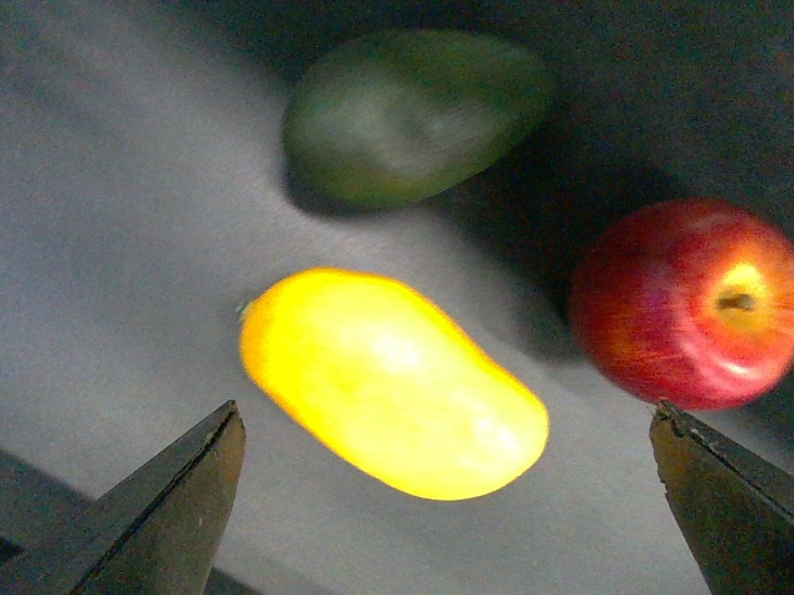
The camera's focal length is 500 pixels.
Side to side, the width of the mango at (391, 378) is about 2.5 inches.
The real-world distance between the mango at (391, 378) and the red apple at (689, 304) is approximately 3.9 inches.
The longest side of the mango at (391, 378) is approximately 4.3 inches.
